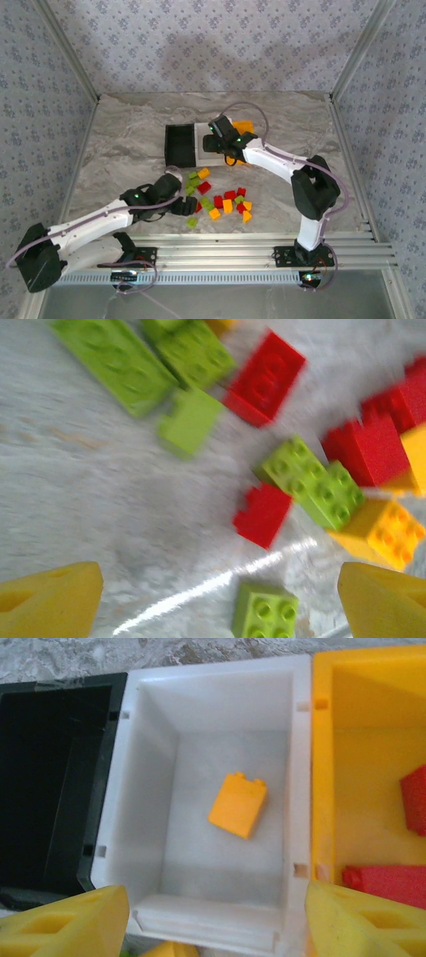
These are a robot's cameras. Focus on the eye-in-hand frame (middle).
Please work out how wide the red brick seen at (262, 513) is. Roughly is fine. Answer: 2 cm.
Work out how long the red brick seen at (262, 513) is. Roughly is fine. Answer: 3 cm.
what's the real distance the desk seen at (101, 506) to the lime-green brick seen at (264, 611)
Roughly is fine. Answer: 11 cm.
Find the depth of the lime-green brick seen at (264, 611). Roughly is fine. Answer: 15 cm.
